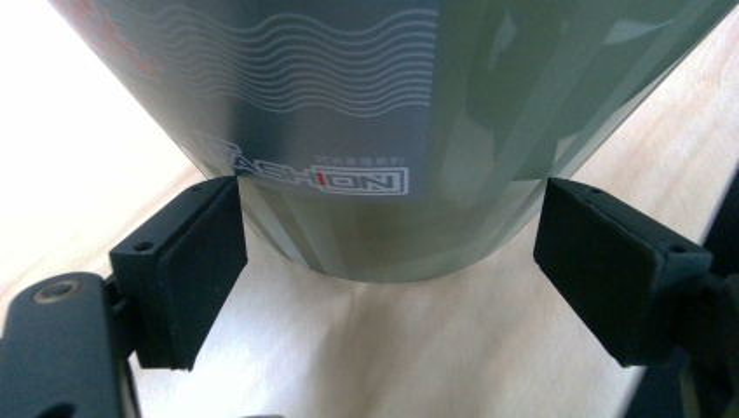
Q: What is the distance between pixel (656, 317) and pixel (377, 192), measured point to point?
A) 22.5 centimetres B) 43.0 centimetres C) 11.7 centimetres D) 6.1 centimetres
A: D
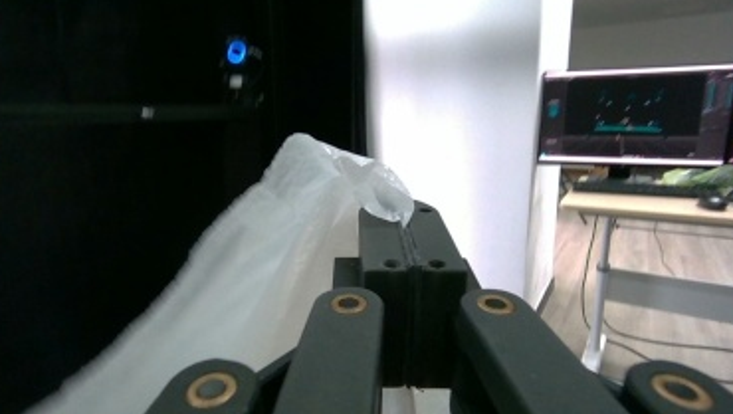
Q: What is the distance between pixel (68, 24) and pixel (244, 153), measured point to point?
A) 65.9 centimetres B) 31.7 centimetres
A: A
